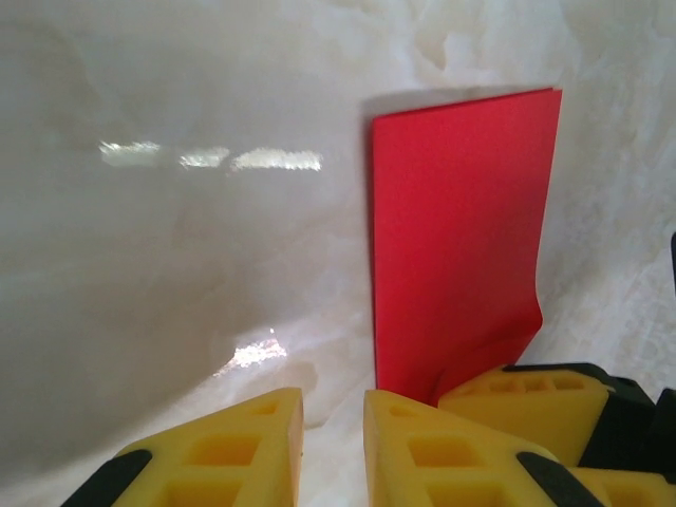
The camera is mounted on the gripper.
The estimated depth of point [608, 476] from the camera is 9.9 centimeters.
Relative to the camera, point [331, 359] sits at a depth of 12.2 centimeters.
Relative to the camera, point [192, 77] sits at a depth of 7.9 centimeters.
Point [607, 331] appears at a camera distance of 26.6 centimeters.
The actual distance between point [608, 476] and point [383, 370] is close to 6.5 centimeters.
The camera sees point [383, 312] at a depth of 12.9 centimeters.
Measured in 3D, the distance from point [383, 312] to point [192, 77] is 8.4 centimeters.
